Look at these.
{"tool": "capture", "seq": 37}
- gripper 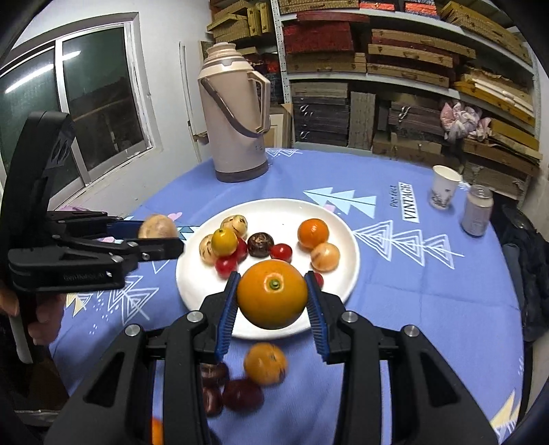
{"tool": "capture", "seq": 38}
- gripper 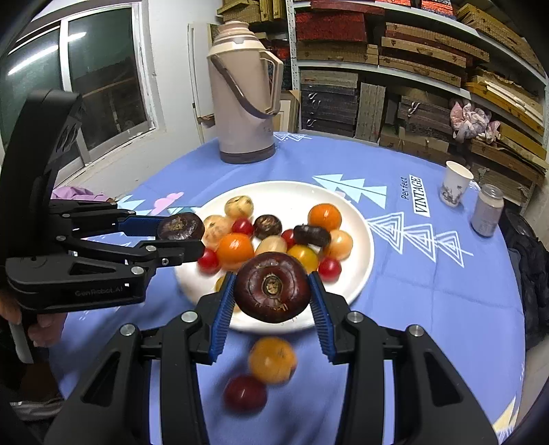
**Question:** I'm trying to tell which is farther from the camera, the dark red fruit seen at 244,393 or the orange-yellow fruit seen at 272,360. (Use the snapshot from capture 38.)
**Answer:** the orange-yellow fruit

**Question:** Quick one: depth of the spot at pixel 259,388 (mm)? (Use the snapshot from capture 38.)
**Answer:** 137 millimeters

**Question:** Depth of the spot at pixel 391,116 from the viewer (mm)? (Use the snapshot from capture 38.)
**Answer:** 1309 millimeters

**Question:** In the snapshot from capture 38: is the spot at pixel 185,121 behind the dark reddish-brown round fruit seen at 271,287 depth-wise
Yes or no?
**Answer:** yes

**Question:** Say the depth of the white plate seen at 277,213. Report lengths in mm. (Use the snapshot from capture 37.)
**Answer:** 384 millimeters

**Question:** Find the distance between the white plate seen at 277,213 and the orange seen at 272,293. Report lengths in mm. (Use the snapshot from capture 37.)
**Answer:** 293 millimeters

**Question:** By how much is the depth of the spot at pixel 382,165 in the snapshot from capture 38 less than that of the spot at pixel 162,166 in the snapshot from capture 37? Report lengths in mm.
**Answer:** 870 millimeters

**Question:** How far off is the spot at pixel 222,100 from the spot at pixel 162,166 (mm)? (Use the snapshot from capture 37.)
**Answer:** 1155 millimeters

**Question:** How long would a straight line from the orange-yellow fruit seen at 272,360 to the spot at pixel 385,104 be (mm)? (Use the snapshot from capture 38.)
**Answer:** 1534 millimeters

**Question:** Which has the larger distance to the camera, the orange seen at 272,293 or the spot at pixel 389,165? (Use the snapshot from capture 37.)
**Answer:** the spot at pixel 389,165

